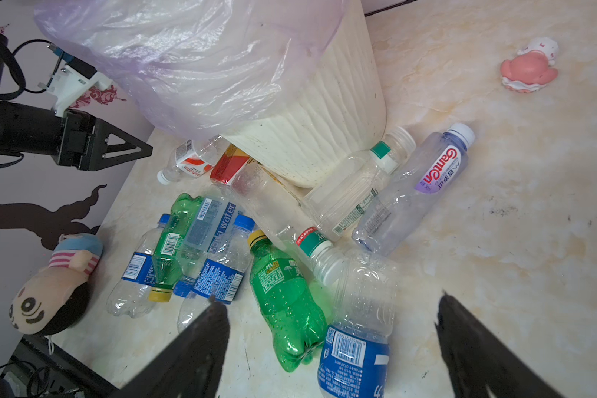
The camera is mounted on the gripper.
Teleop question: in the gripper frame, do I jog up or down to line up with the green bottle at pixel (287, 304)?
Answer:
down
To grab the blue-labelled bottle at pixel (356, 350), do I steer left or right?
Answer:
right
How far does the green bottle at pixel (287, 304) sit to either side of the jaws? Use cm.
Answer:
left 5.4 cm
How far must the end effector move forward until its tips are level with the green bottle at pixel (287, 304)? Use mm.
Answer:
126 mm
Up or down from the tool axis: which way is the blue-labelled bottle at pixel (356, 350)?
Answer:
down
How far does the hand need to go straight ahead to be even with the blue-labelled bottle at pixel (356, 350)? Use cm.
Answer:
7.3 cm
